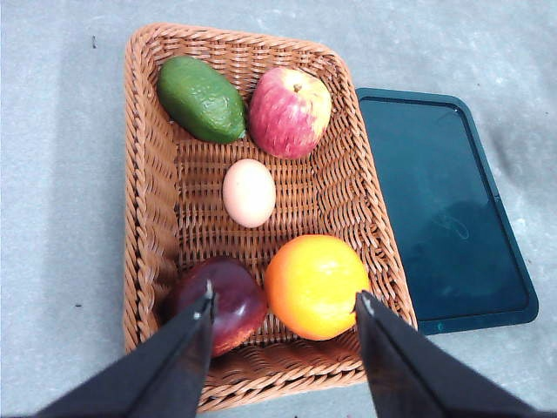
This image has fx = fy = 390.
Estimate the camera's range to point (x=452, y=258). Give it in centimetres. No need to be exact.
40 cm.
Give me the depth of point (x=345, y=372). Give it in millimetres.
266 mm.
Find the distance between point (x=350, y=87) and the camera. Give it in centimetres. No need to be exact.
37 cm.
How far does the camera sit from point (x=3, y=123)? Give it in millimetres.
329 mm.
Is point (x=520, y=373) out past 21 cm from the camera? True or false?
True.
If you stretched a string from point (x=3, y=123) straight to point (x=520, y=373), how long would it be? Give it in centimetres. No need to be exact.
51 cm.
